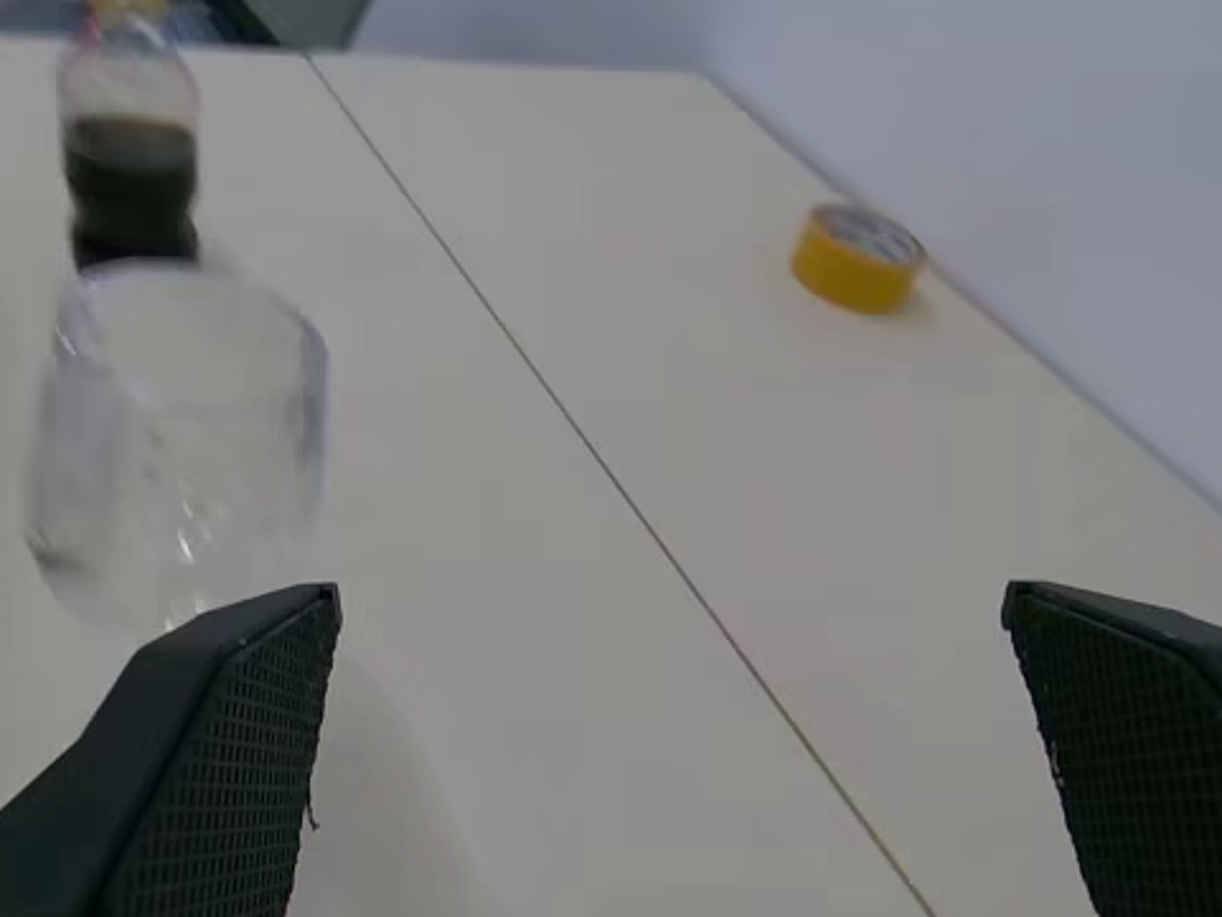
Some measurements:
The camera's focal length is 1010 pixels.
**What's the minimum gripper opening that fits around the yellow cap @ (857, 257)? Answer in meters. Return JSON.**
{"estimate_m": 0.075}

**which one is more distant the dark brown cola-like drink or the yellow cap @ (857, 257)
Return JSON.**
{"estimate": "yellow cap"}

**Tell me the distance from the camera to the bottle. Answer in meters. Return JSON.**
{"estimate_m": 0.420}

